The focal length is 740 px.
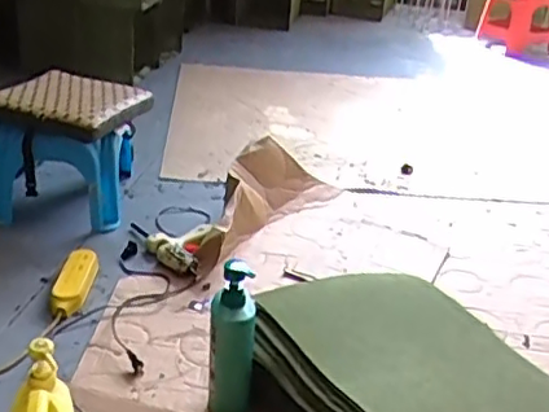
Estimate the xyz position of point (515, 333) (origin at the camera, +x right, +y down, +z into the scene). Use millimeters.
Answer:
(455, 240, 1401)

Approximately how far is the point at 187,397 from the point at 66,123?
633 millimetres

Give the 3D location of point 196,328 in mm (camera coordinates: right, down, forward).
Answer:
(-141, 220, 1318)

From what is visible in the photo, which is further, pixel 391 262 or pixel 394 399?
pixel 391 262

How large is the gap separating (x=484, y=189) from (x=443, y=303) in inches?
33.09

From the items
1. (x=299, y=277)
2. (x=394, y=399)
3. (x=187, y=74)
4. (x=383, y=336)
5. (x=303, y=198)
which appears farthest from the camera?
(x=187, y=74)

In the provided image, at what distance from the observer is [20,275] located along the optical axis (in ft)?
4.604

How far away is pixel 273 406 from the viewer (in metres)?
1.075

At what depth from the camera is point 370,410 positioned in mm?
932

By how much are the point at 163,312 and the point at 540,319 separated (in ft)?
2.386

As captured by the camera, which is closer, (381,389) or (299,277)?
(381,389)

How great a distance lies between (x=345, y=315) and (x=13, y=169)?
0.808m

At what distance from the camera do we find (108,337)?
4.145ft

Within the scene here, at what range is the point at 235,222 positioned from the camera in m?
1.558

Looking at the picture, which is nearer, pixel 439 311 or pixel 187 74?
pixel 439 311

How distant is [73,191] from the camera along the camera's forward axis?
175.7 centimetres

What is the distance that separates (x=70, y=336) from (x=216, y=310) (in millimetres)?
356

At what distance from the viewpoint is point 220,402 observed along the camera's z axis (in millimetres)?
1094

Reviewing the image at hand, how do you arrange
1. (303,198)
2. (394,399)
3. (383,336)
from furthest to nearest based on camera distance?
1. (303,198)
2. (383,336)
3. (394,399)

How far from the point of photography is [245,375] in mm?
1073

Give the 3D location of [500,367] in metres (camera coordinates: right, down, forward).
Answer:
(0.330, 0.236, 1.086)

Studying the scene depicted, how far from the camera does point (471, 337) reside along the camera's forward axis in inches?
44.85

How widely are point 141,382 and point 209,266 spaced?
30.7cm
